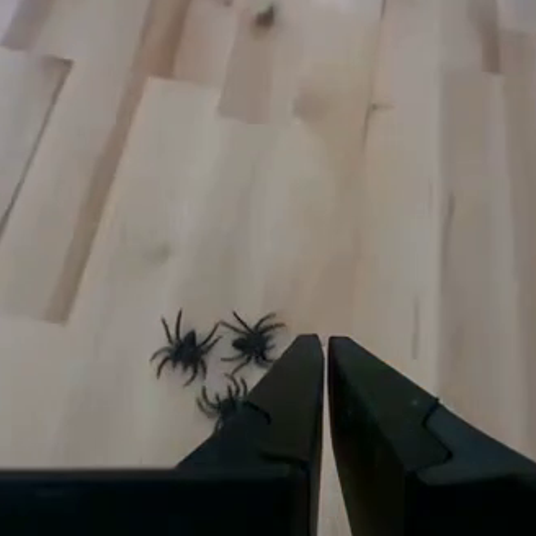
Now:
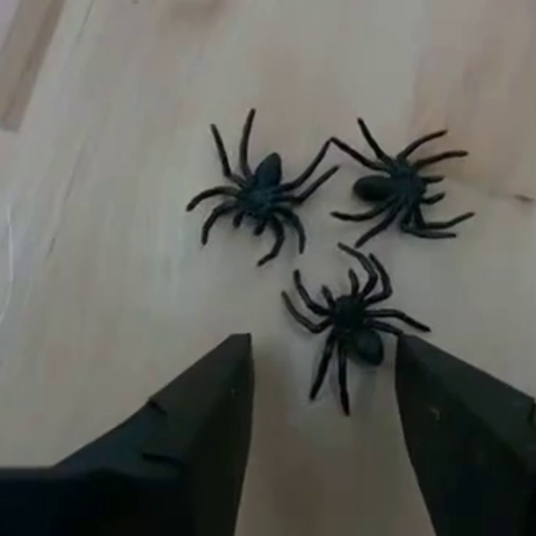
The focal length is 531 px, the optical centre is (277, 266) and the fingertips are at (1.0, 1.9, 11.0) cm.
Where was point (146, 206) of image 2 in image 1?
[129, 362]
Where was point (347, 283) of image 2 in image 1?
[226, 392]
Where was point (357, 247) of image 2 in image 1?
[232, 374]
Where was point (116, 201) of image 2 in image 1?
[115, 359]
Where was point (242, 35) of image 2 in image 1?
[178, 267]
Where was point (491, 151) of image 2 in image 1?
[301, 320]
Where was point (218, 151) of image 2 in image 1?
[165, 330]
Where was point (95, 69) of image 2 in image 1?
[105, 290]
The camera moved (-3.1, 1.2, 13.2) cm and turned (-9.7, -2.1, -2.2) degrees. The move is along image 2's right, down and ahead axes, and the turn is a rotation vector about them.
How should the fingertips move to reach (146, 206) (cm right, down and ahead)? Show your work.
In image 1: (129, 362)
Lens distortion: small
Corrected for the turn = (129, 362) rotated by (9.7, 2.1, 2.2) degrees = (150, 265)
Parallax in y = 265 − 206 = 59 px
Pixels from centre = 265 − 266 = -1 px
Depth = (focal length × move down − pixels from centre × move ahead) / parallax = (531 × 1.2 − (-1) × 13.2) / 59 = (637.2 − (-13.2)) / 59 = 650.4 / 59 = 11.0 cm
Right of the camera = (x − centre x) × depth / focal length = (146 − 277) × 11.0 / 531 = -2.7 cm
Down from the camera = (y − centre y) × depth / focal length = (206 − 266) × 11.0 / 531 = -1.2 cm
Offset = (right, down, depth) − fingertips = (-2.7, -1.2, 11.0) − (1.0, 1.9, 11.0) = (-3.7, -3.1, 0.0) cm
Between the fingers? no
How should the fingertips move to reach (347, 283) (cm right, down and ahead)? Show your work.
In image 1: (226, 392)
Lens distortion: small
Corrected for the turn = (226, 392) rotated by (9.7, 2.1, 2.2) degrees = (244, 298)
Parallax in x = 244 − 347 = -103 px
Pixels from centre = 244 − 277 = -33 px
Depth = (focal length × move right − pixels from centre × move ahead) / parallax = (531 × (-3.1) − (-33) × 13.2) / (-103) = (-1646.1 − (-435.6)) / (-103) = -1210.5 / (-103) = 11.8 cm
Right of the camera = (x − centre x) × depth / focal length = (347 − 277) × 11.8 / 531 = 1.6 cm
Down from the camera = (y − centre y) × depth / focal length = (283 − 266) × 11.8 / 531 = 0.4 cm
Offset = (right, down, depth) − fingertips = (1.6, 0.4, 11.8) − (1.0, 1.9, 11.0) = (0.6, -1.5, 0.8) cm
Between the fingers? maybe
